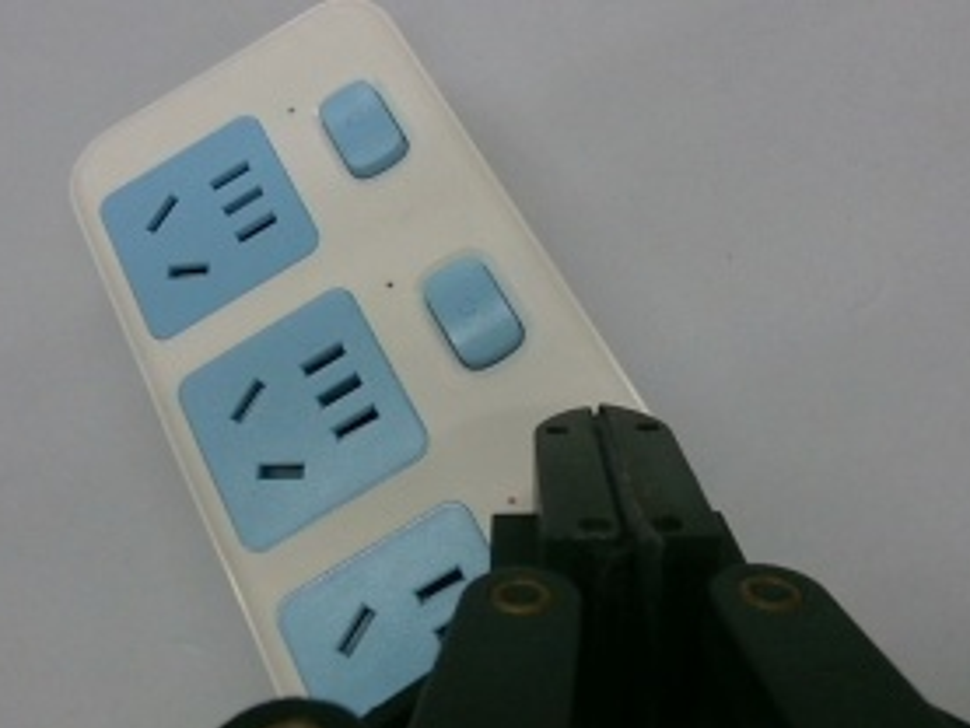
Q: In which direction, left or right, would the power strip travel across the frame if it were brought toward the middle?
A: right
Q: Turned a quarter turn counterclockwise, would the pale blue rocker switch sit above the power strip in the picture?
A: yes
